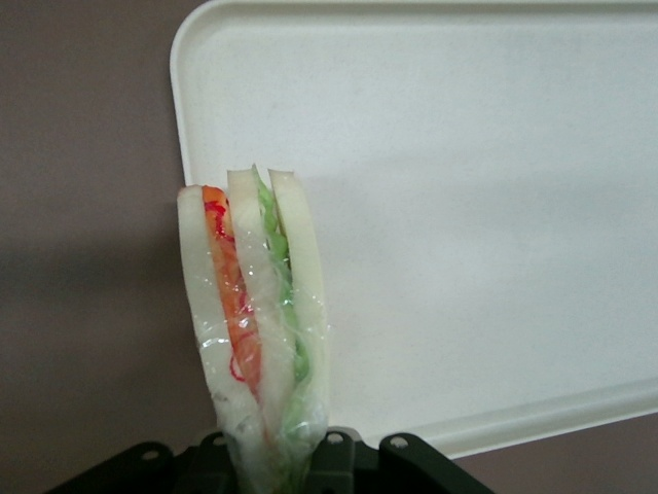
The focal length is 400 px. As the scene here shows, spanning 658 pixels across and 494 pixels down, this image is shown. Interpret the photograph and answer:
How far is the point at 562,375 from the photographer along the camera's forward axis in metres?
0.27

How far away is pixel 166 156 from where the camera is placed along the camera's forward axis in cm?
20.8

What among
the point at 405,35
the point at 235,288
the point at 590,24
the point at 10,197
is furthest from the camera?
the point at 590,24

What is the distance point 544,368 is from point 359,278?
14.6 cm

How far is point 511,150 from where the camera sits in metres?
0.25

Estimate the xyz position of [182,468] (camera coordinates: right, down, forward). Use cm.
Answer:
(-4.0, 5.8, 10.6)

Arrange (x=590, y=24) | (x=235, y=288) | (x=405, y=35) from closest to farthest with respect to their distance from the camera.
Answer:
(x=235, y=288) → (x=405, y=35) → (x=590, y=24)

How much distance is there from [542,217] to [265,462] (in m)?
0.23

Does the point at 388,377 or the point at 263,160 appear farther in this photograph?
the point at 388,377

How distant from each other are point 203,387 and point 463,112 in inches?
8.67

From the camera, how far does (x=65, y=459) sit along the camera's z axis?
21.1 cm

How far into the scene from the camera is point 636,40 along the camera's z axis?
0.26 metres

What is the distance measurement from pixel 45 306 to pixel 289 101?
165mm

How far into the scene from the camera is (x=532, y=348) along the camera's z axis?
26.3cm

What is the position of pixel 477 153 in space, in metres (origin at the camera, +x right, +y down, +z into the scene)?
(0.089, -0.060, 0.243)

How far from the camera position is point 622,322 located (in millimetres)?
279

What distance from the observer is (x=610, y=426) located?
0.926ft

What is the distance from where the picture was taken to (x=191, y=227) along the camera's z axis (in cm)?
13.2

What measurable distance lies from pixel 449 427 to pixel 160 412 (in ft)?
0.57

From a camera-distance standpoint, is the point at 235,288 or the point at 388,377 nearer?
the point at 235,288

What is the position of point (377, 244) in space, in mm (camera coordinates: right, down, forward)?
(27, -5, 233)

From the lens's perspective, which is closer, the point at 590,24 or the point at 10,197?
the point at 10,197

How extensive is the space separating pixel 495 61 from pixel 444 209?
0.314 ft
